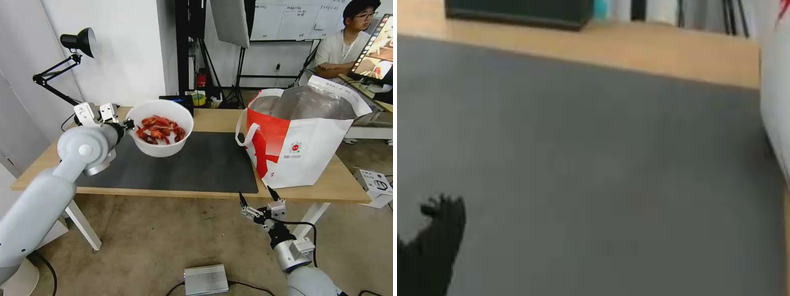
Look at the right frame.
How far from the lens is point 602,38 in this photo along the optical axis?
718 mm

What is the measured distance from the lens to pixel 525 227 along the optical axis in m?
0.30

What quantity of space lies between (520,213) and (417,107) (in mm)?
190

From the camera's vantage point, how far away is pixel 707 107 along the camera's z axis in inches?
19.48

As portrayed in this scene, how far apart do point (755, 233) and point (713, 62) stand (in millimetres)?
363

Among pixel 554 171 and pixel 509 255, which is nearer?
pixel 509 255

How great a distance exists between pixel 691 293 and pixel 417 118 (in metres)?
0.28

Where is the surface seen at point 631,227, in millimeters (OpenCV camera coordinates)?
(24, 38, 309)

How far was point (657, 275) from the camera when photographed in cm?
27.1

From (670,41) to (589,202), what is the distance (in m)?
0.44

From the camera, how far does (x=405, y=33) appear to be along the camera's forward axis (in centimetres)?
69.2

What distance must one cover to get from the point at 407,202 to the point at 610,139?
6.51 inches

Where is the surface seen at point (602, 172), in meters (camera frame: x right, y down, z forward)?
(0.007, 0.015, 0.368)

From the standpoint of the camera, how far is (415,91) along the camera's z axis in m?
0.50

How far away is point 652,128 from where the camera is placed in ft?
1.46

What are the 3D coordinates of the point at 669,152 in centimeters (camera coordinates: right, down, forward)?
(6.2, 0.4, 40.3)

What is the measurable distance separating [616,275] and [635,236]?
0.123ft

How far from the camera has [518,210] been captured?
321mm

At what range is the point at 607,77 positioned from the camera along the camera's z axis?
0.56 metres
